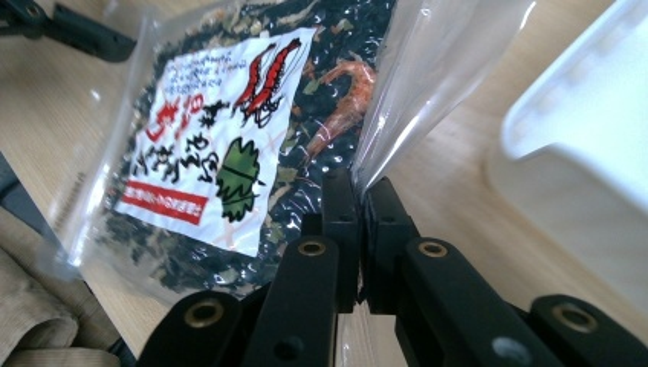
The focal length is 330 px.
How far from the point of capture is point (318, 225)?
3.60 inches

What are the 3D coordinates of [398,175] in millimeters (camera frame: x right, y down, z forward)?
(44, -5, 195)

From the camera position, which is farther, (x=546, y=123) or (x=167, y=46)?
(x=167, y=46)

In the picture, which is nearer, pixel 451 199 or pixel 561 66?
pixel 561 66

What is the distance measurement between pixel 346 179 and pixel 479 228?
112 mm

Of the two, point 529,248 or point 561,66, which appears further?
point 529,248

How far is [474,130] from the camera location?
0.194 metres

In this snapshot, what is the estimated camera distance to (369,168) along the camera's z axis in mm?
104

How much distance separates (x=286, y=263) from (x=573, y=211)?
14.5 cm

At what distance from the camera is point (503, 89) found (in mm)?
198

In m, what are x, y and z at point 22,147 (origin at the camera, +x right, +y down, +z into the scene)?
(-0.223, -0.026, 0.245)

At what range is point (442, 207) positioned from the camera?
18.7 cm

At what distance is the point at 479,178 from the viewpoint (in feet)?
0.615

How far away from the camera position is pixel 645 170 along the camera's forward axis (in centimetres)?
17.3

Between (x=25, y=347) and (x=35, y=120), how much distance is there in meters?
0.165

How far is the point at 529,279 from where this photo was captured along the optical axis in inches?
6.74

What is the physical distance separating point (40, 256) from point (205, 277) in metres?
0.207
